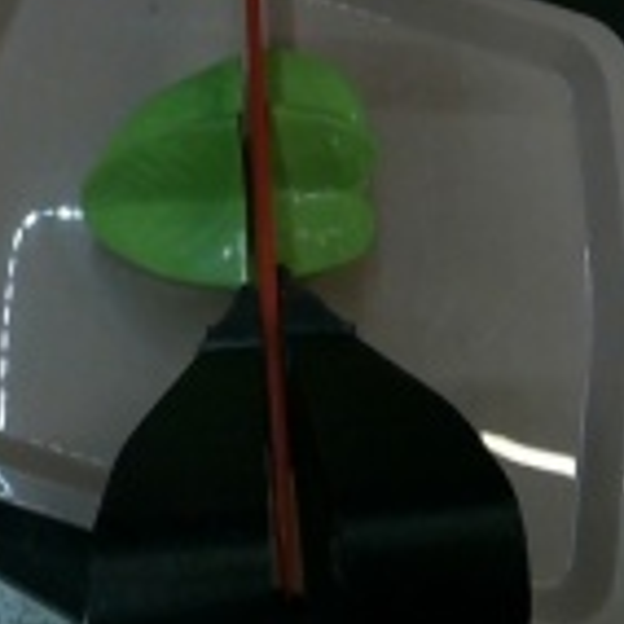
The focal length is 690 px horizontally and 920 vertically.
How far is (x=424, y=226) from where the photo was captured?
0.652 ft

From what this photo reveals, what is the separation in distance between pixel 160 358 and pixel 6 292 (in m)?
0.043

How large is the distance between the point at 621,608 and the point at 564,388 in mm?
42

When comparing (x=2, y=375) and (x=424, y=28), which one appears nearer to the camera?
(x=2, y=375)

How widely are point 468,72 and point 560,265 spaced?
5.1 cm

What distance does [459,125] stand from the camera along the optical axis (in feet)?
0.681

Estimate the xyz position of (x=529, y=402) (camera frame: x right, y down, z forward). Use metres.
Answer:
(0.058, 0.018, 0.193)

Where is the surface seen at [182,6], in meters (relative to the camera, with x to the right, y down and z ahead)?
(-0.039, -0.070, 0.201)

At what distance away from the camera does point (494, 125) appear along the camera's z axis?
8.26 inches

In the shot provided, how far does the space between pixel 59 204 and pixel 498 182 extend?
0.126m

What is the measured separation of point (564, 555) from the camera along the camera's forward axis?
0.187 meters

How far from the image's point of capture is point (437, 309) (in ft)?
0.637

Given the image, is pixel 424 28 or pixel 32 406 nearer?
pixel 32 406

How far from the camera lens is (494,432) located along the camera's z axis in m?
0.190

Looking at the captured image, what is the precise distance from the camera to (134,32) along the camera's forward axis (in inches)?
7.75

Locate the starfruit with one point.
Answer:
[182, 177]

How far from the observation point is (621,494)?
186 millimetres

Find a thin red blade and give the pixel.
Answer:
(252, 10)

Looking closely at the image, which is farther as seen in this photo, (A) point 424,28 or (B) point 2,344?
(A) point 424,28
